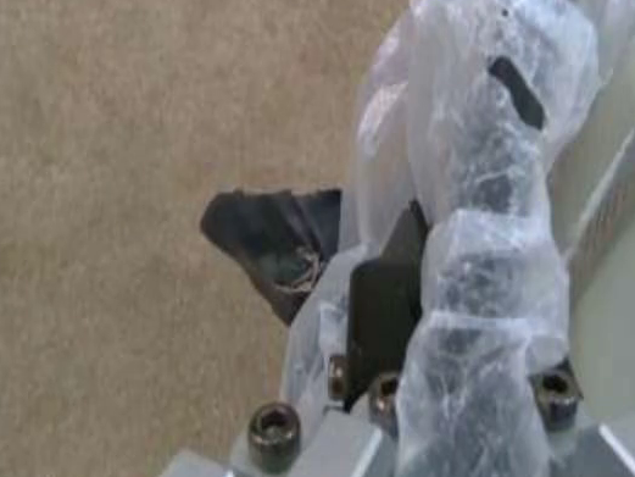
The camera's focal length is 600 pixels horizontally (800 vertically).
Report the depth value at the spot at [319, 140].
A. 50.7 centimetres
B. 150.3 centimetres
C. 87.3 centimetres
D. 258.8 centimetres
A. 50.7 centimetres

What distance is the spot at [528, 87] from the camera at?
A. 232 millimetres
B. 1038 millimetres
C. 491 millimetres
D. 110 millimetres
D. 110 millimetres

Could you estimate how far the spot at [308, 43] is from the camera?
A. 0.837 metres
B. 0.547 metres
B. 0.547 metres

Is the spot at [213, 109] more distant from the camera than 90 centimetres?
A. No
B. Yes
A. No

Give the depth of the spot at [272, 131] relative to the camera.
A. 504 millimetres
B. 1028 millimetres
A. 504 millimetres

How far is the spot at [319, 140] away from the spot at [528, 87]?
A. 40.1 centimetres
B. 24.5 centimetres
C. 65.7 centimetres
A. 40.1 centimetres

